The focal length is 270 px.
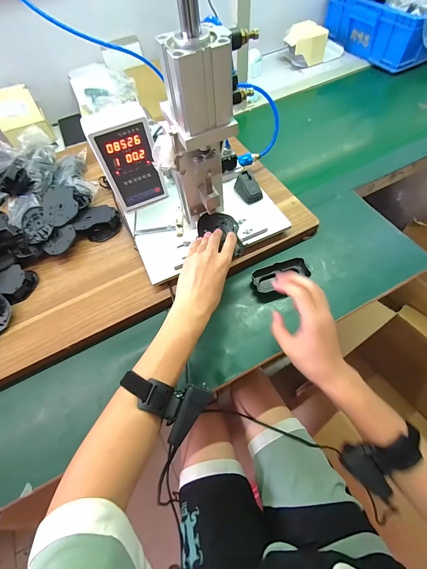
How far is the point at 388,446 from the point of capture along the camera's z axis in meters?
0.340

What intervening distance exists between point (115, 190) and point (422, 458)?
2.140 feet

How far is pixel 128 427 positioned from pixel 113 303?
0.872 ft

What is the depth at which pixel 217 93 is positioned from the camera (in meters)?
0.298

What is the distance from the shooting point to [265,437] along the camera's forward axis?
545 mm

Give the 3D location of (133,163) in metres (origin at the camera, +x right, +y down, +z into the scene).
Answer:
(-0.155, -0.237, 0.521)

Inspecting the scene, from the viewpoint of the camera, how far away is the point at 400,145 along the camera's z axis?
0.743 m

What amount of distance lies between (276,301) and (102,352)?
339 mm

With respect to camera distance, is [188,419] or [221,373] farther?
[221,373]

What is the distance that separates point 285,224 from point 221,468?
51.4cm

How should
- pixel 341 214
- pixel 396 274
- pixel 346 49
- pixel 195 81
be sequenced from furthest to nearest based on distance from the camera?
1. pixel 346 49
2. pixel 341 214
3. pixel 396 274
4. pixel 195 81

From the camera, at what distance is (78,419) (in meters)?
0.449

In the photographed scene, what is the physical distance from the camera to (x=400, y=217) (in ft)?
3.798

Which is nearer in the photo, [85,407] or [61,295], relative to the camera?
[85,407]

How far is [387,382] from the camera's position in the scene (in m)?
1.078

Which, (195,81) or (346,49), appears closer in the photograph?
(195,81)

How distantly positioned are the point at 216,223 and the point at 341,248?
284mm

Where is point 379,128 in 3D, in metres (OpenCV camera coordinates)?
(0.634, -0.598, 1.023)

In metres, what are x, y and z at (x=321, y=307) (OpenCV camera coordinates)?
(0.148, 0.031, 0.366)

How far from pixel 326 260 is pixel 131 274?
1.322 ft

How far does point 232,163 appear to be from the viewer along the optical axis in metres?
0.590

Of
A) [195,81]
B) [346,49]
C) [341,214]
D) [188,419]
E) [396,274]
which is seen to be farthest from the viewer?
[346,49]

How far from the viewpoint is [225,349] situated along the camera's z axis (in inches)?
19.26
